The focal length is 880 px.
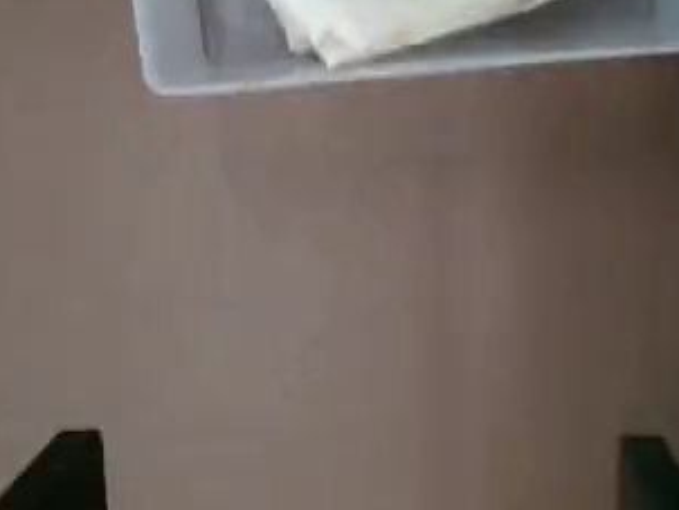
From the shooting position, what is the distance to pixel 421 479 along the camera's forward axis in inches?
25.42

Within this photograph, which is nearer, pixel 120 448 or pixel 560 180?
pixel 560 180

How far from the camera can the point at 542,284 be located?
23.73 inches

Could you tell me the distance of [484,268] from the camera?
0.604 meters

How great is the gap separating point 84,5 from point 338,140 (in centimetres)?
19.1

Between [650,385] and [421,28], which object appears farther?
[650,385]

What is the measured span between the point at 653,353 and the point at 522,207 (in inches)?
5.54

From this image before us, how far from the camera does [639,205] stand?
583 mm

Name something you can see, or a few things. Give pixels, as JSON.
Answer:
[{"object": "clear plastic box", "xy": [149, 41]}]

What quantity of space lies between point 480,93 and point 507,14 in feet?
0.184

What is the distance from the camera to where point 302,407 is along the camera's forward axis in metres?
0.639

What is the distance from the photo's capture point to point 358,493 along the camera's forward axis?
0.652m

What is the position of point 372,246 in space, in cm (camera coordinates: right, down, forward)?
(2.3, -0.7, 60.6)

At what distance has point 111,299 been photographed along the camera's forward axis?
2.065ft

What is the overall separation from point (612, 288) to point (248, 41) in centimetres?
30.2

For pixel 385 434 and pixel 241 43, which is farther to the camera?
pixel 385 434

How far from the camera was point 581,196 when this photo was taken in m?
0.586

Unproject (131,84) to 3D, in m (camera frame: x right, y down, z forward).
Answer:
(-0.139, -0.116, 0.592)
